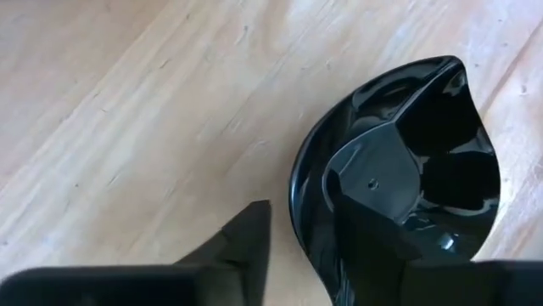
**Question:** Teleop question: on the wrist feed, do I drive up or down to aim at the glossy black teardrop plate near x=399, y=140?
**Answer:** Go up to aim at the glossy black teardrop plate.

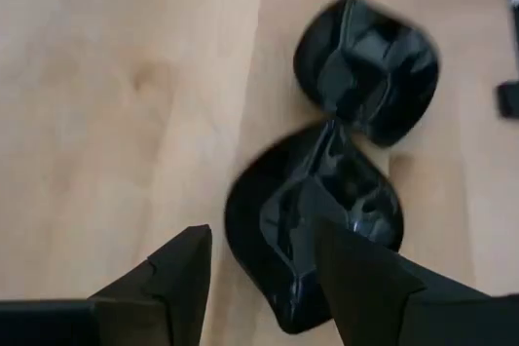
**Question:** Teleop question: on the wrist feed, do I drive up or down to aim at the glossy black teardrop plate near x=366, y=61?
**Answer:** Go up to aim at the glossy black teardrop plate near x=366, y=61.

